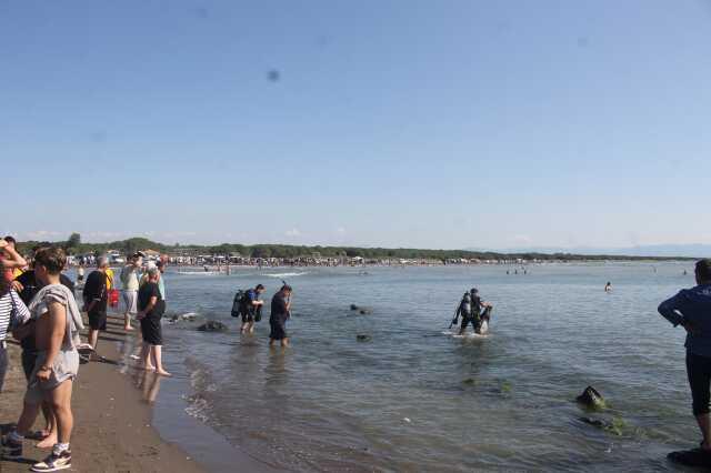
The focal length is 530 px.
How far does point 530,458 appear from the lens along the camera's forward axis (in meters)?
6.63

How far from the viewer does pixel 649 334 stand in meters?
18.3

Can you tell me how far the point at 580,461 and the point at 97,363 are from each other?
29.1ft

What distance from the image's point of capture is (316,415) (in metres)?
8.07

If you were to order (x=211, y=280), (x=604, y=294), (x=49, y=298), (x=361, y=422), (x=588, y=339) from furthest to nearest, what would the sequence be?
1. (x=211, y=280)
2. (x=604, y=294)
3. (x=588, y=339)
4. (x=361, y=422)
5. (x=49, y=298)

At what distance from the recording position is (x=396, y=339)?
56.6 feet

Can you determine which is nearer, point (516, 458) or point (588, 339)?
point (516, 458)

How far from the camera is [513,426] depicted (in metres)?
7.89

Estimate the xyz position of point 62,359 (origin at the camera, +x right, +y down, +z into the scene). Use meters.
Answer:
(-2.62, 1.10, 4.70)

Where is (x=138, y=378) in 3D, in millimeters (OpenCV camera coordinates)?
(-3937, 2567, 9523)

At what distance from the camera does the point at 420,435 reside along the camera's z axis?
731 cm

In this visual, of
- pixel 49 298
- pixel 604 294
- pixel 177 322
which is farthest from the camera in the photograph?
pixel 604 294

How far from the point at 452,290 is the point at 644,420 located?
124 ft

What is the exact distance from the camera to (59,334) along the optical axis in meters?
4.56

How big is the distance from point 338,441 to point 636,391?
6.70 m

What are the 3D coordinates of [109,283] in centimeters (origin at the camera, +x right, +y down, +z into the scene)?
(-595, 114, 1270)

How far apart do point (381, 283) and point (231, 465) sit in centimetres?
5329

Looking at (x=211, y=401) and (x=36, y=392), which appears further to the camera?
(x=211, y=401)

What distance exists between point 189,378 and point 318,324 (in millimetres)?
11134

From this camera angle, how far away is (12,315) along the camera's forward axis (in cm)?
498

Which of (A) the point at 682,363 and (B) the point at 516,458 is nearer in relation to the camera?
(B) the point at 516,458

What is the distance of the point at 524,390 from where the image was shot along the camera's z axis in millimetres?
10281

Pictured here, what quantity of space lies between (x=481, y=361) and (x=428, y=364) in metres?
1.51
